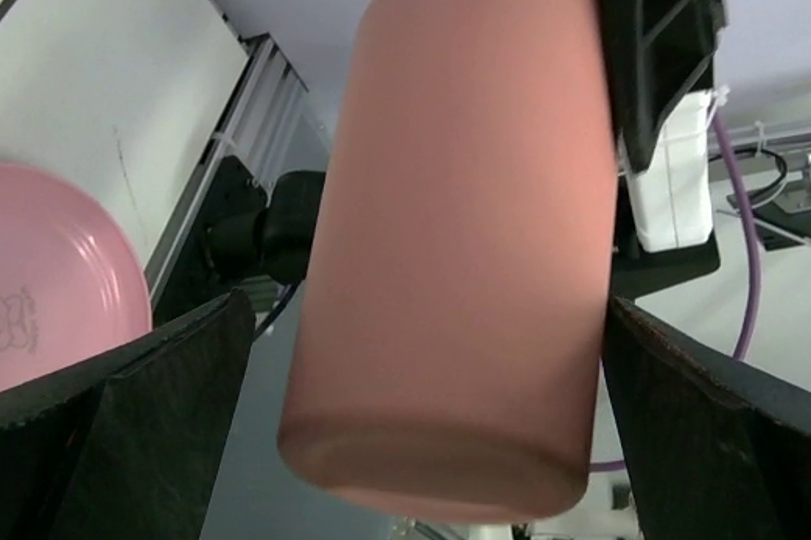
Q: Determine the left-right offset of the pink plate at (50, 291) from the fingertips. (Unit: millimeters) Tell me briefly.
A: From here, 268 millimetres to the left.
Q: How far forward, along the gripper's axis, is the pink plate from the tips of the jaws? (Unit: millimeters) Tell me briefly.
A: 148 millimetres more.
